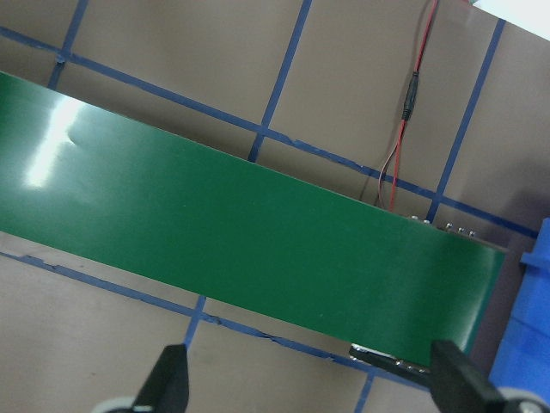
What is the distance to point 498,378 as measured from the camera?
1.634 ft

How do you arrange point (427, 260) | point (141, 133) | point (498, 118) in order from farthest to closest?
point (498, 118)
point (427, 260)
point (141, 133)

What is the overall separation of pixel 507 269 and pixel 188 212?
41.1cm

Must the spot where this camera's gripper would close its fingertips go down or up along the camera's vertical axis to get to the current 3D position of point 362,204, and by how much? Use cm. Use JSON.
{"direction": "up", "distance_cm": 6.0}

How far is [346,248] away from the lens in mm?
423

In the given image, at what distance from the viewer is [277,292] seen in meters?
0.418

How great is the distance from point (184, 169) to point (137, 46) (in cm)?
16.9

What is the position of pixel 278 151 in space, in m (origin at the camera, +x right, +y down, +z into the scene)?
(-0.001, -0.063, 0.479)

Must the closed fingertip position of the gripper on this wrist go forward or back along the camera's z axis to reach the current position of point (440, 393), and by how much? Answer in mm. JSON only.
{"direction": "back", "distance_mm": 23}

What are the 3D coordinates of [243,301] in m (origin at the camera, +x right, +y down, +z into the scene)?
(-0.038, 0.102, 0.414)

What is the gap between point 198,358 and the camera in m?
0.488

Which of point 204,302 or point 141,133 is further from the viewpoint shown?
point 204,302

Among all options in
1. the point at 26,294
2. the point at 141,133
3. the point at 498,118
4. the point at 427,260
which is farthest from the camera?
the point at 498,118

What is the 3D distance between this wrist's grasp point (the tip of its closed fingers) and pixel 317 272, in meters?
0.264

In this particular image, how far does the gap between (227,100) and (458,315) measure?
0.359 meters

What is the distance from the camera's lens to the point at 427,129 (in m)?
0.492

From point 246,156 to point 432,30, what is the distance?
0.901ft

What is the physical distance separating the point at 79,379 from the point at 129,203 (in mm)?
242

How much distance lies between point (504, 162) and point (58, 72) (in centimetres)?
55.0

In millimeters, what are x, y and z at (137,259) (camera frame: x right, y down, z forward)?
(-144, 56, 403)

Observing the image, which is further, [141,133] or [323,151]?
[323,151]

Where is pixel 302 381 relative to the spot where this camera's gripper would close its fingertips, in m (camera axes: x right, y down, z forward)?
(0.017, 0.164, 0.342)

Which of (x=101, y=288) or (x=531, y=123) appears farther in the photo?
(x=531, y=123)

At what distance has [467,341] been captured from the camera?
440 mm

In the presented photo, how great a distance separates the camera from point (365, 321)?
42.8 cm

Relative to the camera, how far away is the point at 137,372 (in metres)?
0.483

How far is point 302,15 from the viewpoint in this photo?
18.50 inches
